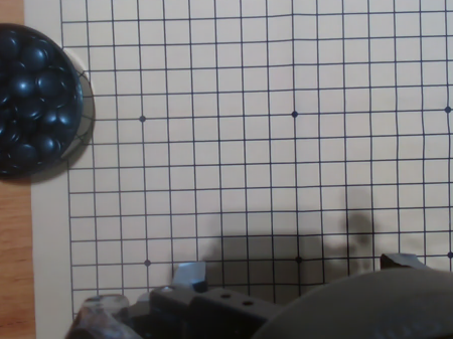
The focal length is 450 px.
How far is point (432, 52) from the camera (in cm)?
42.0
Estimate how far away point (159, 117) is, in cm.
42.4
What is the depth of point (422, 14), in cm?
41.9
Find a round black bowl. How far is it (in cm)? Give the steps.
Position in the image: (6, 96)
Endpoints: (5, 24), (5, 177)
Size in pixels = 177 − 24 = 153 px
True size ≈ 12.8 cm
Distance = focal length × true size ÷ size in pixels = 450 × 12.8 ÷ 153 = 37.6 cm
